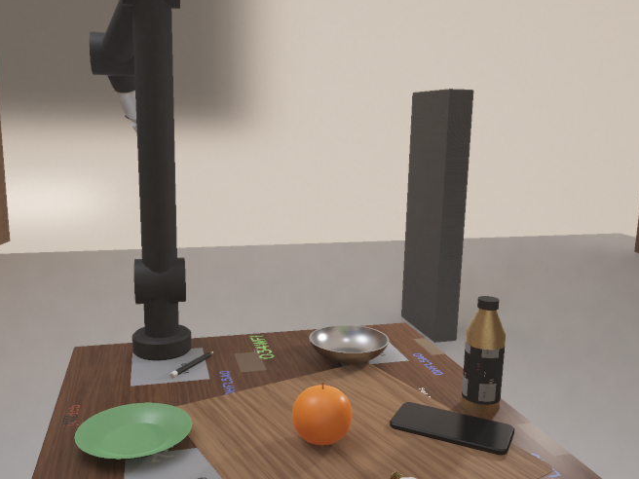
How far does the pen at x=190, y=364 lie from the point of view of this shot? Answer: 40.0 inches.
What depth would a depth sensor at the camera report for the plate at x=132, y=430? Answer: 31.6 inches.
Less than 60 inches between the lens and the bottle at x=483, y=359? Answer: Yes.
